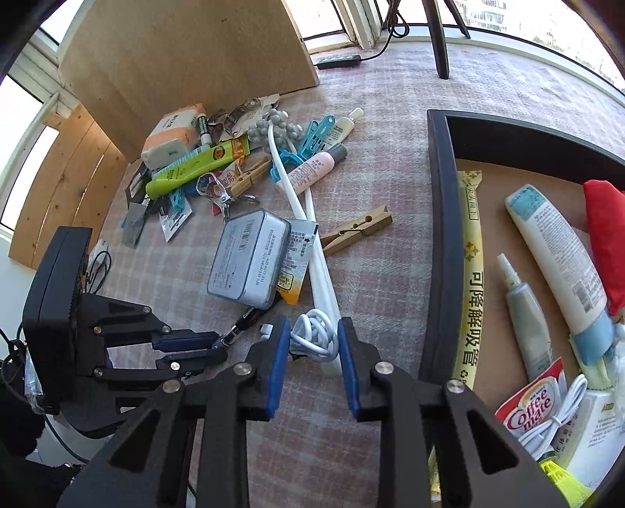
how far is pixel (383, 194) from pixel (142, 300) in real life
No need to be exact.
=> 0.31 metres
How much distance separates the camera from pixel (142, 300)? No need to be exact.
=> 0.26 metres
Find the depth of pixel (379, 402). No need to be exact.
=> 0.07 metres
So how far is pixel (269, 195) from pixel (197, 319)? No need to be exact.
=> 0.14 metres
